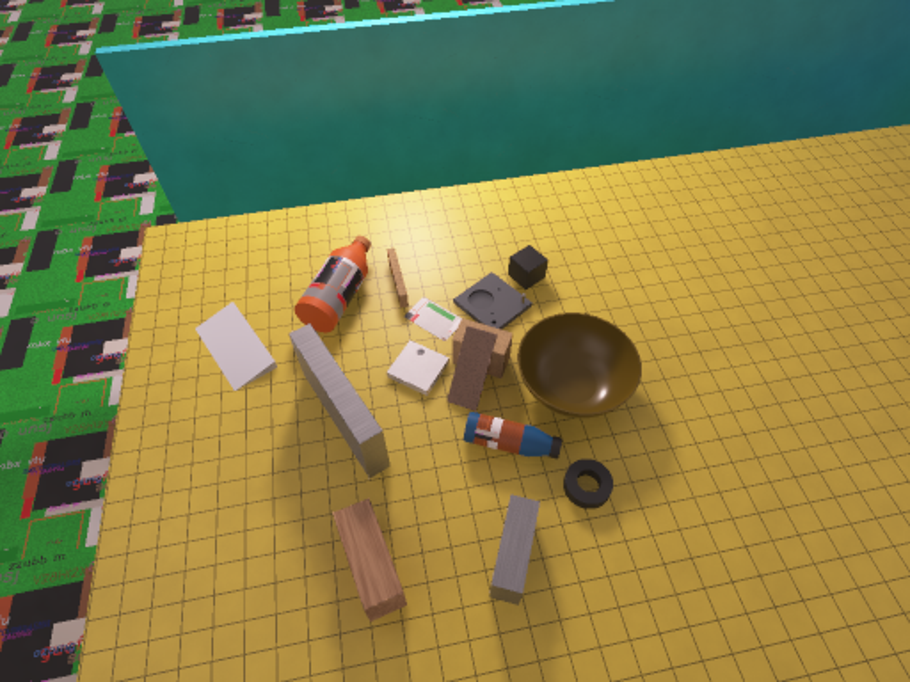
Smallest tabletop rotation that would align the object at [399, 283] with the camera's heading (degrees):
14°
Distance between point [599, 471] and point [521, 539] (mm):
159 mm
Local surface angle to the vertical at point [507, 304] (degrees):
90°
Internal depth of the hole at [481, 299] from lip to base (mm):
7 mm
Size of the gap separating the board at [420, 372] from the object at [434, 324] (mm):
32 mm
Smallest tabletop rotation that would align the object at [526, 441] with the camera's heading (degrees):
74°
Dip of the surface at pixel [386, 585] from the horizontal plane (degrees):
0°
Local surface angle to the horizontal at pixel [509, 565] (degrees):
0°
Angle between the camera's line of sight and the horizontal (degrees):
54°
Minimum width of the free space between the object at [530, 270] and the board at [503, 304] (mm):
18 mm
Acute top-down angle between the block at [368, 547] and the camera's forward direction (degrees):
23°
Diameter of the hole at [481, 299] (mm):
43 mm
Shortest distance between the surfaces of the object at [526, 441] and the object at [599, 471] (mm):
18 mm
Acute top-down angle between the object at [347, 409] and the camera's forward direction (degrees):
34°
